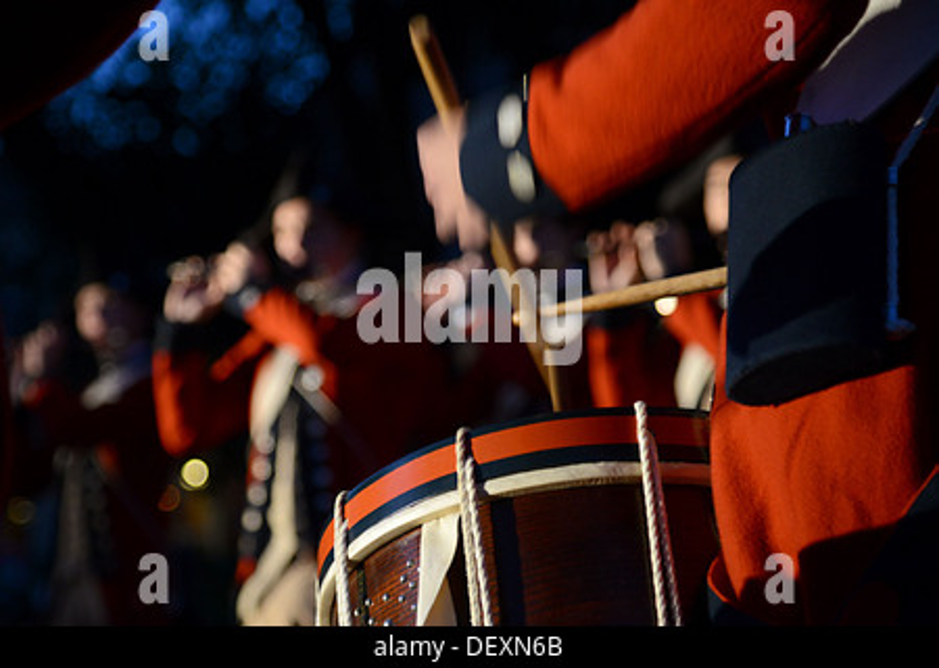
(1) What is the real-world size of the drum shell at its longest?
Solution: My estimate is 0.38 meters.
